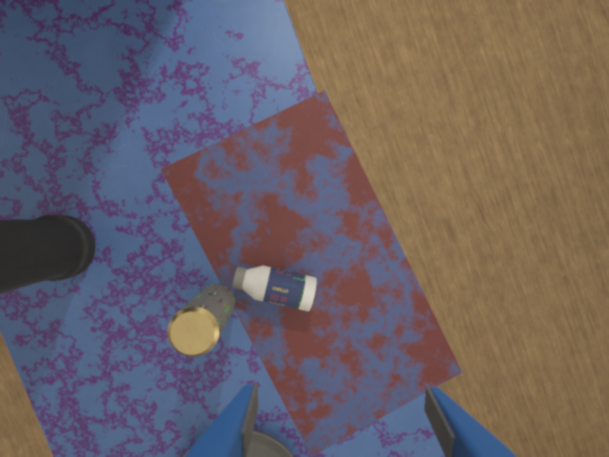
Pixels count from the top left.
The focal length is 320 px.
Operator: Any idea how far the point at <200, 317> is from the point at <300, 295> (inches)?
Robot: 5 inches
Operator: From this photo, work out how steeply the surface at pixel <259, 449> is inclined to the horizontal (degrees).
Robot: 0°
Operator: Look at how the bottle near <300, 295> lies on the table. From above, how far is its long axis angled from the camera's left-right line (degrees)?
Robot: 14°
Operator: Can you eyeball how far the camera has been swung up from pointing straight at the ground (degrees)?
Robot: 5°
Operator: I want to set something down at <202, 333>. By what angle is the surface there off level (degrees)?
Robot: 0°
